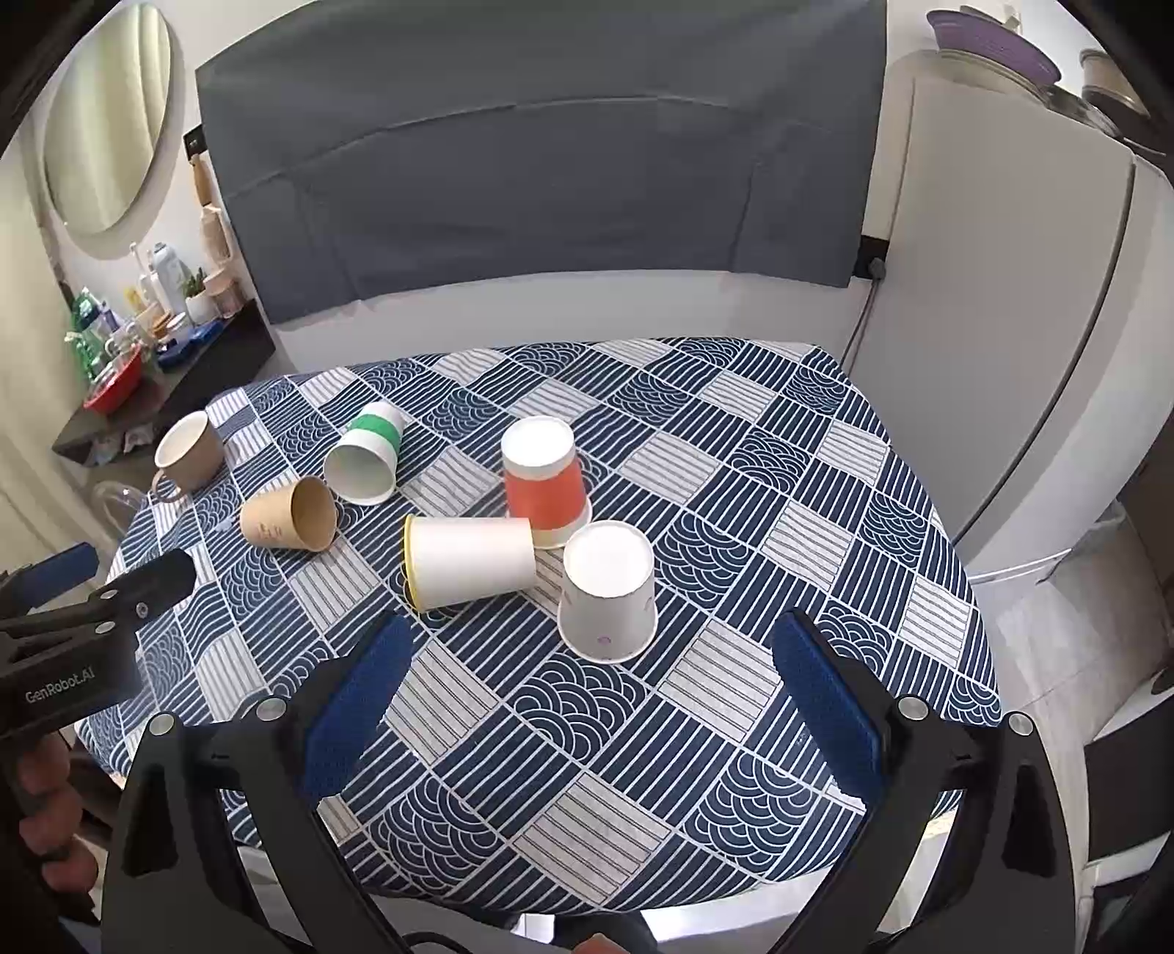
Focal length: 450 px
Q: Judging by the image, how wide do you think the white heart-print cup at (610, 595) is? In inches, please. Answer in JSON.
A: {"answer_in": 2.2}
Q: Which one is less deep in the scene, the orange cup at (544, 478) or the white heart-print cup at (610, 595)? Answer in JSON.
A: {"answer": "white heart-print cup"}
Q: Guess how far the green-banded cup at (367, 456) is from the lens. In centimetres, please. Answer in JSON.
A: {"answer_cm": 38.3}
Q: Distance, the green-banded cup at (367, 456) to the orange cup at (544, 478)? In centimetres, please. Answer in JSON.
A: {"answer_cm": 18.7}
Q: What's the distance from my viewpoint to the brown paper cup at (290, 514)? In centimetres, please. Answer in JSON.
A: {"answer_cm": 32.0}
